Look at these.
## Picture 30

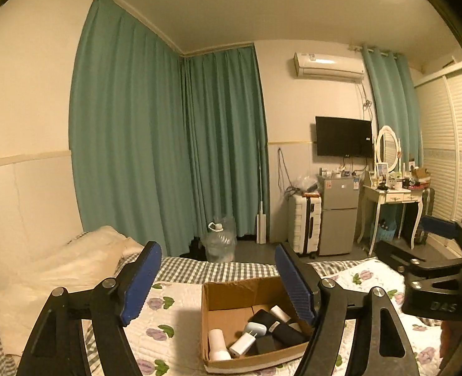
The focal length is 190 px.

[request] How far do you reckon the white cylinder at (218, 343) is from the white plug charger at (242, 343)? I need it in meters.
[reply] Looks like 0.05 m.
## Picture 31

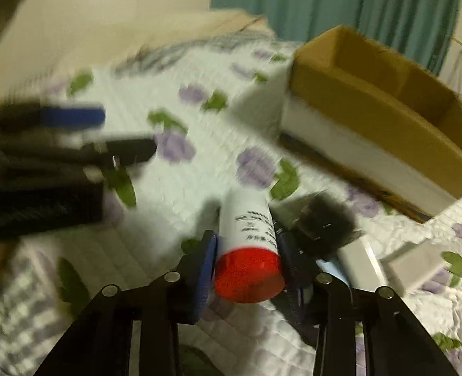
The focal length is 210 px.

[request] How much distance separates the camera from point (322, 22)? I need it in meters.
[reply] Its depth is about 1.13 m.
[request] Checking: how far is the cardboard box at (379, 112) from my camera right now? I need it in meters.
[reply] Approximately 0.13 m.
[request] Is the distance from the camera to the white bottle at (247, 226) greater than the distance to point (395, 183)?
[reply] No.
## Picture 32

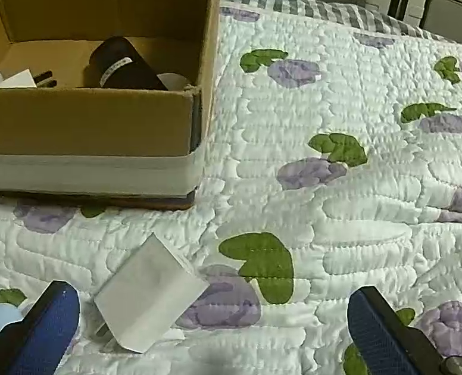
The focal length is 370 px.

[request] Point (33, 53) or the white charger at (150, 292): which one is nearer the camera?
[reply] The white charger at (150, 292), by the look of it.
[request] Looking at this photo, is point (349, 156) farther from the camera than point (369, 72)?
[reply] No.
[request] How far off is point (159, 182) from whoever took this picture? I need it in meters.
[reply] Roughly 0.20 m.
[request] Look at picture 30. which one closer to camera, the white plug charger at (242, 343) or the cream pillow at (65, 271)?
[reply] It looks like the white plug charger is nearer.
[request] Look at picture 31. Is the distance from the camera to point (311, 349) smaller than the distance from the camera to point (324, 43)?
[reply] Yes.
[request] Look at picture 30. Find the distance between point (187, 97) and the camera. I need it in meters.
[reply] 2.13 m, roughly.
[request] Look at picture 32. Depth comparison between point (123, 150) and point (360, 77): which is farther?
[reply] Point (360, 77) is further away.
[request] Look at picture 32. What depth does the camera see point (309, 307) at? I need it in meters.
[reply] Its depth is about 0.18 m.
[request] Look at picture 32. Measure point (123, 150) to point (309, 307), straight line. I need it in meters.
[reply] The distance is about 0.13 m.
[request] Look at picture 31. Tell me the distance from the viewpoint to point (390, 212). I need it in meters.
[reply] It's 0.18 m away.
